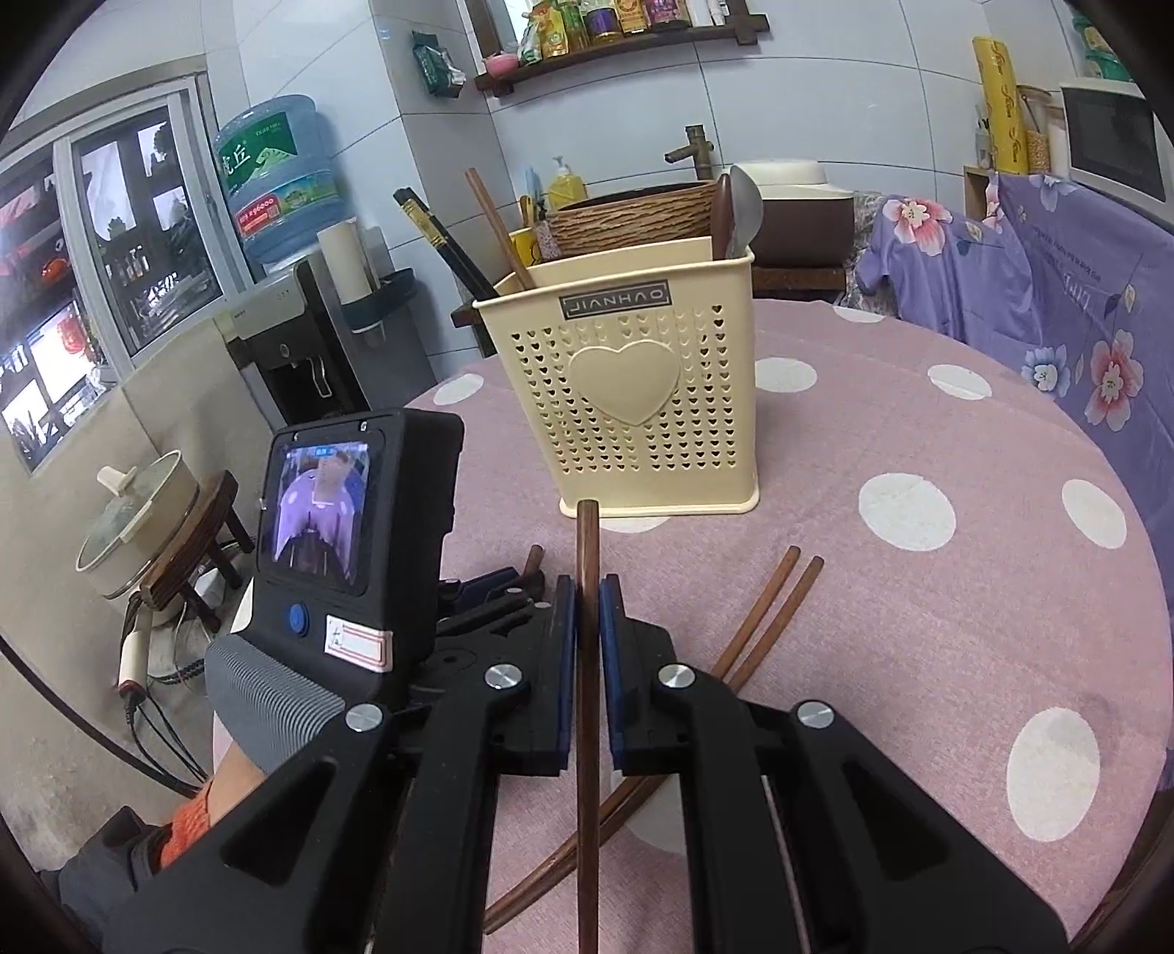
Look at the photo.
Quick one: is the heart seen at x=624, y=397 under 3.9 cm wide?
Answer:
No
